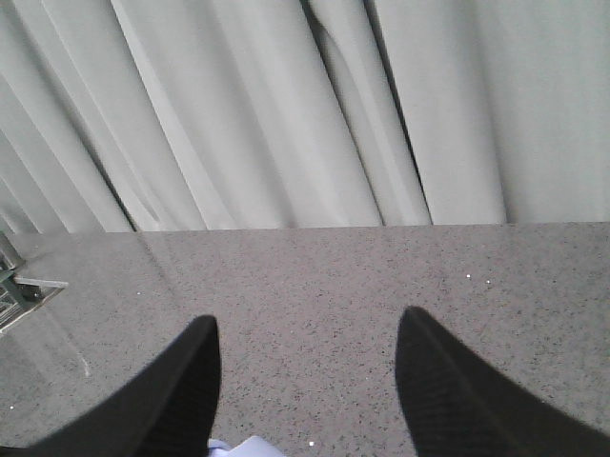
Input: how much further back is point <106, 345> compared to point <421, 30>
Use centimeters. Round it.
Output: around 14 cm
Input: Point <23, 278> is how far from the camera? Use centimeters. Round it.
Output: around 99 cm
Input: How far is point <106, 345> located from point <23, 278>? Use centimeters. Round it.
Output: around 47 cm
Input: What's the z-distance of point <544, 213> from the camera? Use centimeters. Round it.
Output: around 57 cm
